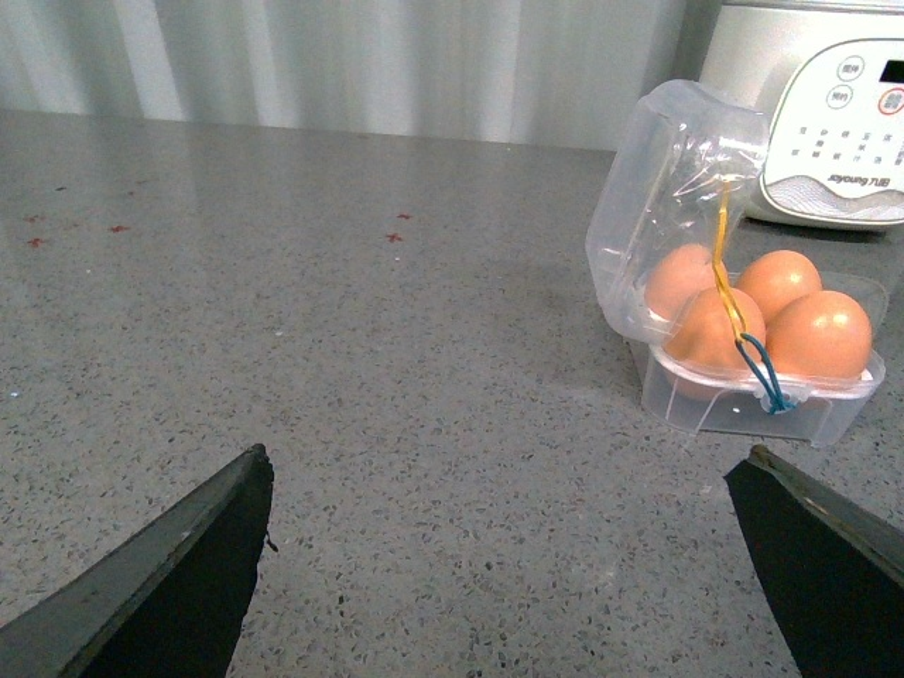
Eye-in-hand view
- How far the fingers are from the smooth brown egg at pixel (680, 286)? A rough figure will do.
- The gap is 0.19 m.
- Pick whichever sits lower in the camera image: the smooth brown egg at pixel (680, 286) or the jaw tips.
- The jaw tips are lower in the camera image.
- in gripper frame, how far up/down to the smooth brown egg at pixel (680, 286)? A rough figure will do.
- Shift 0.03 m down.
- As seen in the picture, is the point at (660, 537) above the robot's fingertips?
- No.
